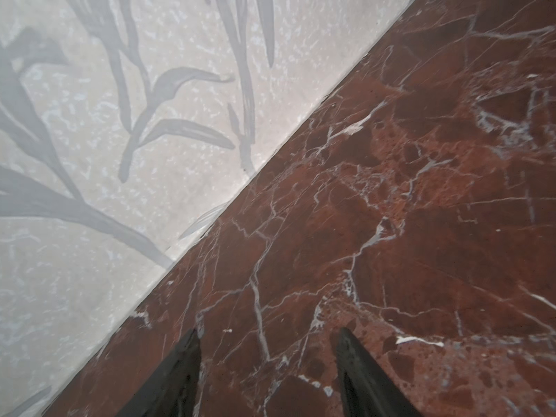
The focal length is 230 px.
Depth comparison of point (408, 96) and point (393, 24): the farther is point (393, 24).
From the viewpoint of this photo, point (295, 27) is 0.381 m away.
Point (108, 218) sits 0.320 m from the camera.
The picture puts point (367, 121) at a depth of 0.316 m.
Along the camera's viewing axis, point (221, 346) is 0.233 m out.
